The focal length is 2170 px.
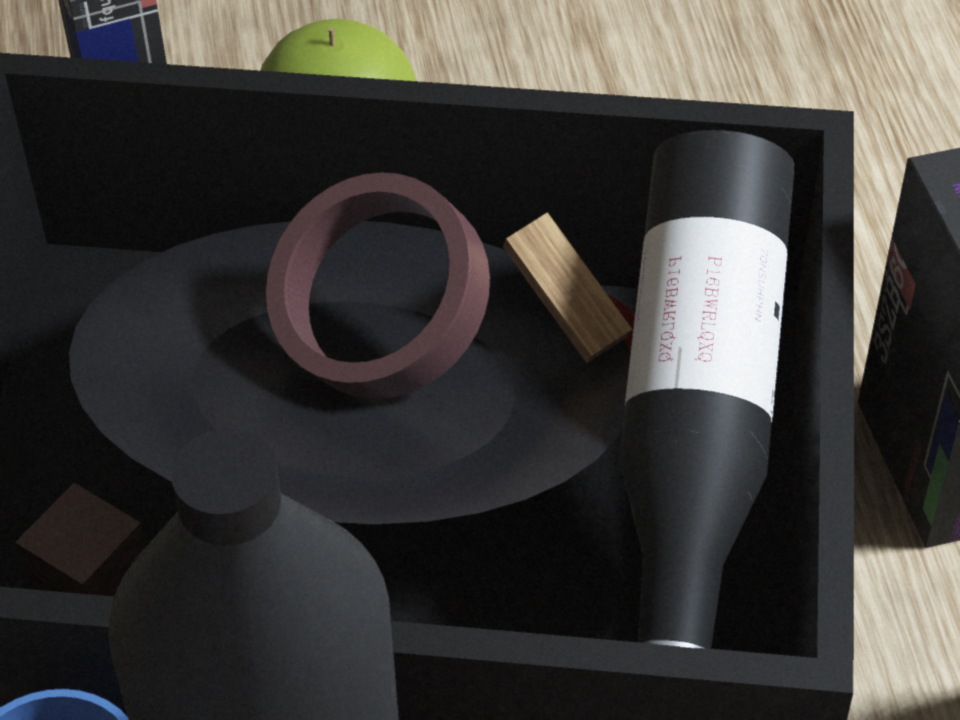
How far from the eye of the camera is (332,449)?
35.06 inches

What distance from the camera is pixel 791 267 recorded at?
3.418 feet

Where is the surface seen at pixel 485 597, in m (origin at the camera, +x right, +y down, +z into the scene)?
(0.002, 0.104, 0.955)

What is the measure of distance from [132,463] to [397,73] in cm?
23.6

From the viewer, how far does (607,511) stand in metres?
0.98

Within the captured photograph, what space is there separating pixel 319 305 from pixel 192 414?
10.8 cm

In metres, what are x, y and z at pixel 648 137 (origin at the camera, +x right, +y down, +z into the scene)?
(0.076, -0.101, 0.984)

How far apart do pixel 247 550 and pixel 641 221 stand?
0.44 m

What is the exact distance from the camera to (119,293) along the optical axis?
0.96 meters

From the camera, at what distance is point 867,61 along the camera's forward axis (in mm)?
1169

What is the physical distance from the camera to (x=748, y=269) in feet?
2.90

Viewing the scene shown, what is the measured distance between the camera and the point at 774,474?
995 mm

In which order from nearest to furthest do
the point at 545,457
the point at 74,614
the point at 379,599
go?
the point at 379,599
the point at 74,614
the point at 545,457

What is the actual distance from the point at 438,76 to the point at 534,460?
348 millimetres

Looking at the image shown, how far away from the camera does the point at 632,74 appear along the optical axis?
1.17m

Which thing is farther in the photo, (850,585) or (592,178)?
(592,178)

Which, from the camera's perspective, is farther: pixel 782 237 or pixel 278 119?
pixel 278 119

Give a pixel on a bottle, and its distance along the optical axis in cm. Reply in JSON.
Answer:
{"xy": [703, 367], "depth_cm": 86.5}
